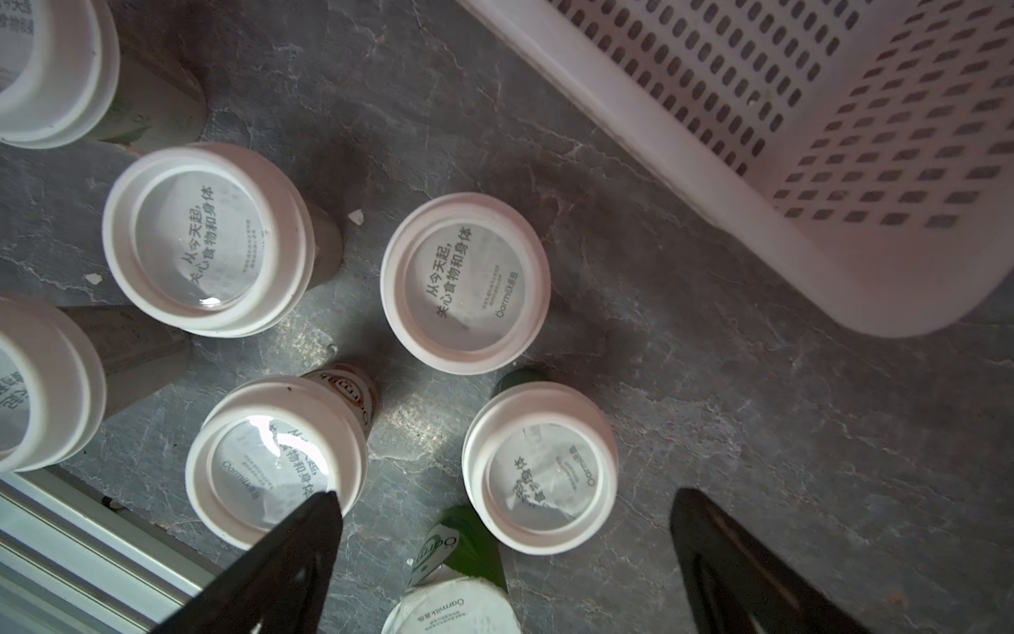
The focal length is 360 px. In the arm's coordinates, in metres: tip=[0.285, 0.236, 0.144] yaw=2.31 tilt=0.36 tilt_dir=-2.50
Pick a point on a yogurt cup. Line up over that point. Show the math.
Yogurt cup: at (466, 265)
Going straight down, the gripper lands at: (498, 419)
Gap right in the image ≈ -0.014 m
Gap up in the image ≈ 0.062 m
Image right, in the arm's axes = (cos(yaw), sin(yaw)) = (cos(2.31), sin(2.31)) = (-0.674, 0.739)
Image up, in the arm's axes = (-sin(yaw), cos(yaw)) = (-0.739, -0.674)
Move = gap right × image right + gap up × image up = -0.014 × (-0.674, 0.739) + 0.062 × (-0.739, -0.674) = (-0.036, -0.052) m
Goal = tip + move = (0.285, 0.236) + (-0.036, -0.052) = (0.249, 0.184) m
Distance to move = √((-0.036)² + (-0.052)²) = 0.063 m
Already lined up (within 0.02 m)? 0.063 ≥ 0.02, so no
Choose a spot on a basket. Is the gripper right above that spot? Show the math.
Basket: at (822, 122)
Going straight down, the gripper lands at: (498, 419)
Gap right in the image ≈ 0.181 m
Gap up in the image ≈ 0.138 m
Image right, in the arm's axes = (cos(yaw), sin(yaw)) = (cos(2.31), sin(2.31)) = (-0.674, 0.739)
Image up, in the arm's axes = (-sin(yaw), cos(yaw)) = (-0.739, -0.674)
Move = gap right × image right + gap up × image up = 0.181 × (-0.674, 0.739) + 0.138 × (-0.739, -0.674) = (-0.224, 0.041) m
Goal = tip + move = (0.285, 0.236) + (-0.224, 0.041) = (0.061, 0.277) m
Distance to move = √((-0.224)² + 0.041²) = 0.228 m
Lined up (within 0.02 m)? 0.228 ≥ 0.02, so no
